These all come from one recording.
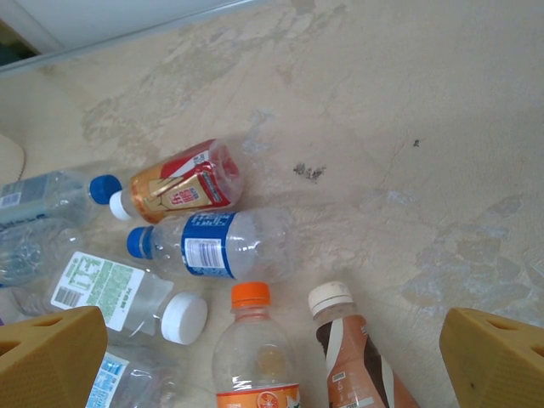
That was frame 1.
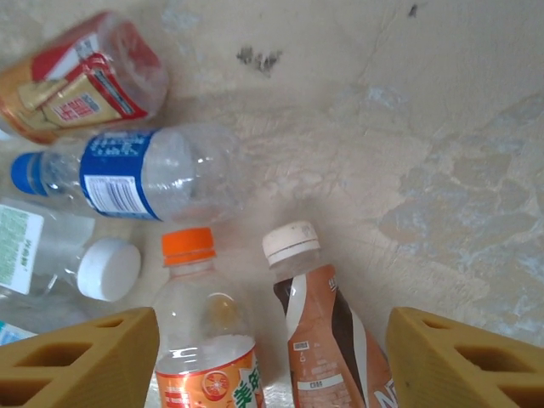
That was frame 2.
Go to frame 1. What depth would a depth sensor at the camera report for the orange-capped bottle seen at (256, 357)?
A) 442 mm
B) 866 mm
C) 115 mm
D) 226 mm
D)

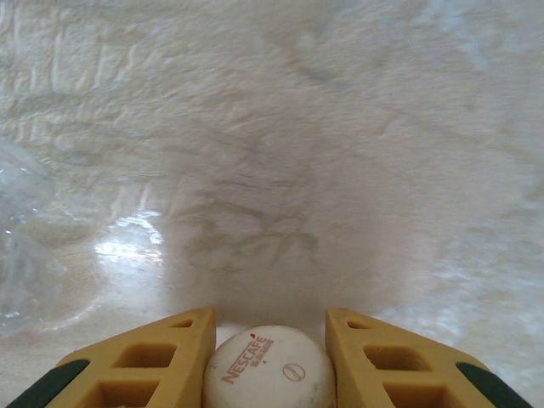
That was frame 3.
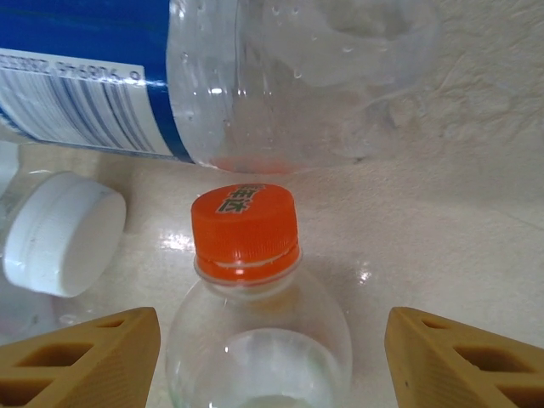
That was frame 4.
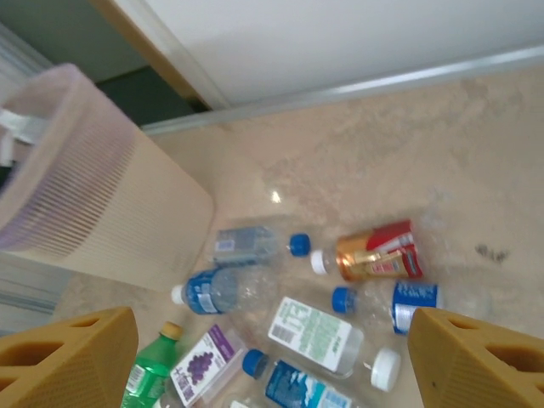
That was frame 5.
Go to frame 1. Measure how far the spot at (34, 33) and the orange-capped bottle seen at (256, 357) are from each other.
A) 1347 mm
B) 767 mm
B)

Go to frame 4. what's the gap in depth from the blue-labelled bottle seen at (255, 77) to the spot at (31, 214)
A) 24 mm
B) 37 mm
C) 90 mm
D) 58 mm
B)

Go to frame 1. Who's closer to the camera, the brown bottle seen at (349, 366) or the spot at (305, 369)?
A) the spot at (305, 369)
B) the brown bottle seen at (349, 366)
B)

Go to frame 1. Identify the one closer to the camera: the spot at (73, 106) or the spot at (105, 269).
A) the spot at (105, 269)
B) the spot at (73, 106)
A)

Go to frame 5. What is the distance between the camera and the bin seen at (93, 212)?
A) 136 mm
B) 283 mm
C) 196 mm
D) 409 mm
D)

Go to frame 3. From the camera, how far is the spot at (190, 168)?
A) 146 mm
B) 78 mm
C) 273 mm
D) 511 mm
B)

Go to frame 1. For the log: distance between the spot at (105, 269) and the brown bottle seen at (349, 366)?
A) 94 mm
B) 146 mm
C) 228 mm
C)

